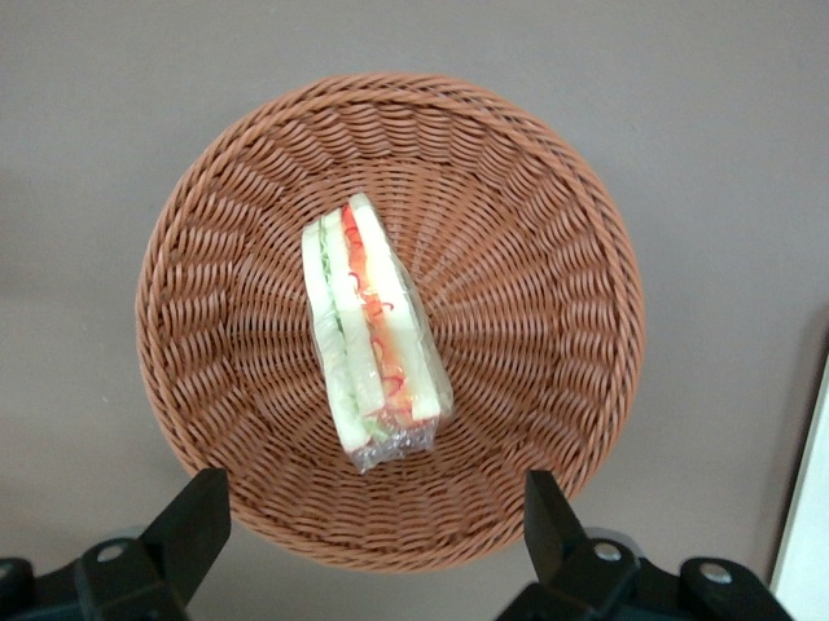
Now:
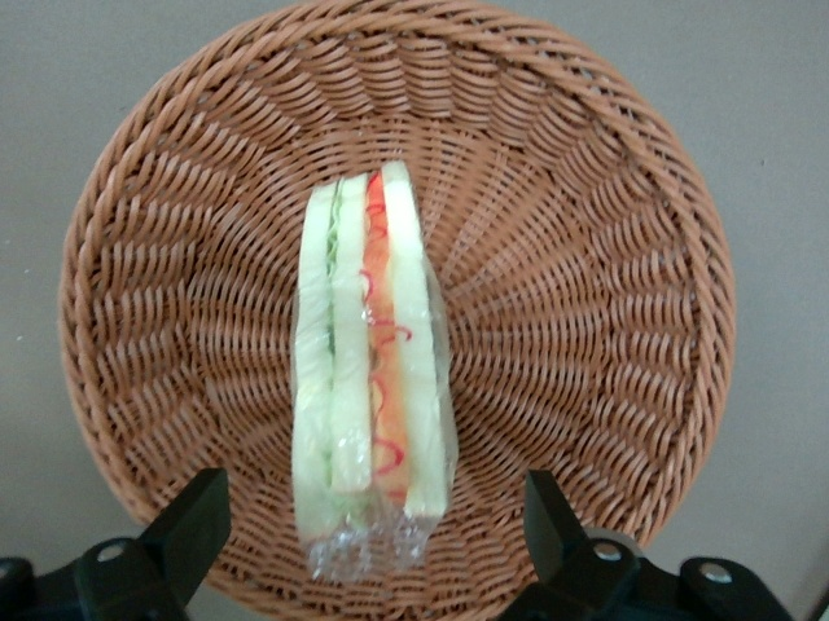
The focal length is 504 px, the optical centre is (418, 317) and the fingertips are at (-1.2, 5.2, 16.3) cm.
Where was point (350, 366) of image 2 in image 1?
[354, 334]
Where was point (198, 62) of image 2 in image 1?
[205, 158]
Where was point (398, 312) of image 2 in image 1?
[381, 293]
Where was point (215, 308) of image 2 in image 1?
[250, 337]
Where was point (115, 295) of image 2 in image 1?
[177, 341]
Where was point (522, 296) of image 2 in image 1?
[478, 271]
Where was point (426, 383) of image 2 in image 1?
[410, 333]
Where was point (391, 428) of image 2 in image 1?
[392, 367]
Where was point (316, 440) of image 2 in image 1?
[343, 387]
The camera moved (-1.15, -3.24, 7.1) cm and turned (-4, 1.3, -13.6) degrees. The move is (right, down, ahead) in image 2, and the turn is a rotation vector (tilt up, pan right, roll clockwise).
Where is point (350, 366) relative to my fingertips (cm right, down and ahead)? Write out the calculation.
Same point in image 1: (354, 334)
Lens distortion: small
Without the rotation = (354, 334) rotated by (4, -1.3, 13.6) degrees = (344, 282)
Parallax in y = 282 − 366 = -84 px
Pixels from centre = 282 − 317 = -35 px
Depth = (focal length × move down − pixels from centre × move ahead) ÷ parallax = (504 × (-3.24) − (-35) × 7.1) ÷ (-84) = (-1632.96 − (-248.5)) ÷ (-84) = -1384.46 ÷ (-84) = 16.5 cm
Right of the camera = (x − centre x) × depth ÷ focal length = (350 − 418) × 16.5 ÷ 504 = -2.2 cm
Down from the camera = (y − centre y) × depth ÷ focal length = (366 − 317) × 16.5 ÷ 504 = 1.6 cm
From the fingertips = (right, down, depth) − fingertips = (-2.2, 1.6, 16.5) − (-1.2, 5.2, 16.3) = (-1.0, -3.6, 0.2) cm
Would closing now pinch that exact spot? no
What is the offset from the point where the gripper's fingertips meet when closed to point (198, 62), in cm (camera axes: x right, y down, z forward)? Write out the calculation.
Same point in image 1: (205, 158)
Lens distortion: small
Without the rotation = (205, 158) rotated by (4, -1.3, 13.6) degrees = (235, 68)
Parallax in x = 235 − 198 = 37 px
Pixels from centre = 235 − 418 = -183 px
Depth = (focal length × move right − pixels from centre × move ahead) ÷ parallax = (504 × (-1.15) − (-183) × 7.1) ÷ 37 = (-579.6 − (-1299.3)) ÷ 37 = 719.7 ÷ 37 = 19.5 cm
Right of the camera ≈ -8.6 cm
Down from the camera ≈ -10.0 cm
From the fingertips = (right, down, depth) − fingertips = (-8.6, -10.0, 19.5) − (-1.2, 5.2, 16.3) = (-7.4, -15.2, 3.2) cm
Would closing now pinch that exact spot? no
